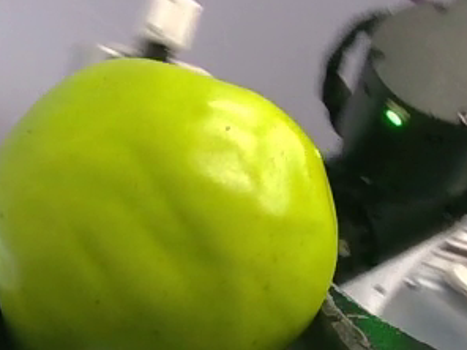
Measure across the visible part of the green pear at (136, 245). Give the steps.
True size ≈ 6.4 cm
Opposite edges: (13, 340), (295, 124)
Size in pixels = √((295 − 13)² + (340 − 124)²) = 355 px
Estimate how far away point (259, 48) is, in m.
0.647
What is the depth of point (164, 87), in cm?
9.9
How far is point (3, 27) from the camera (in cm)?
62.0
